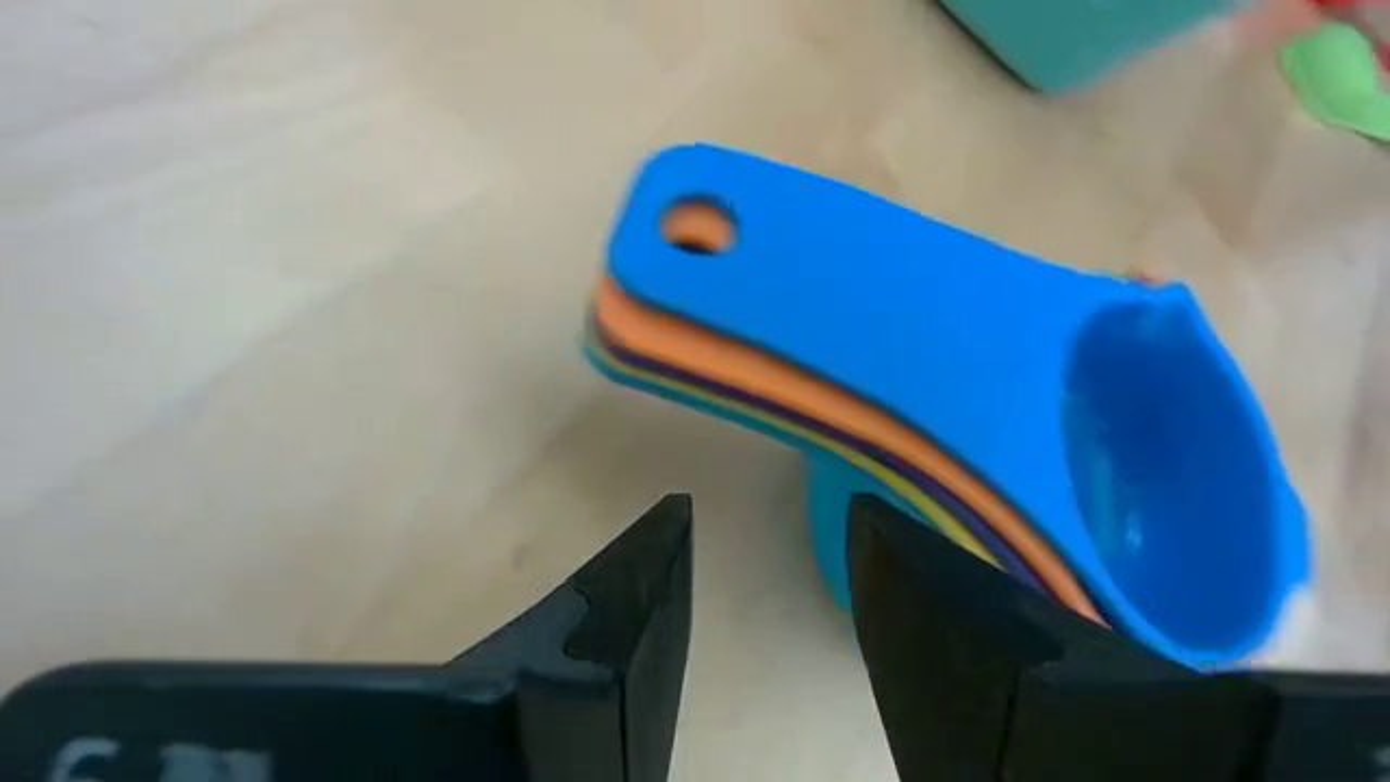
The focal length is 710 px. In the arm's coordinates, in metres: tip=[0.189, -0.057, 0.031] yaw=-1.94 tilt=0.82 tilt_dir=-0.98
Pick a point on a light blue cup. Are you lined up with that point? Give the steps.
Light blue cup: at (980, 413)
Spot straight below the gripper: (644, 542)
Offset right in the image ≈ 0.023 m
Offset up in the image ≈ 0.015 m
Image right, in the arm's axes = (cos(yaw), sin(yaw)) = (cos(-1.94), sin(-1.94)) = (-0.361, -0.933)
Image up, in the arm's axes = (-sin(yaw), cos(yaw)) = (0.933, -0.361)
Move = offset right × image right + offset up × image up = 0.023 × (-0.361, -0.933) + 0.015 × (0.933, -0.361) = (0.006, -0.027) m
Target = tip + move = (0.189, -0.057) + (0.006, -0.027) = (0.195, -0.084) m
Distance to move = √(0.006² + (-0.027)²) = 0.028 m
Lined up (within 0.02 m)? 0.028 ≥ 0.02, so no
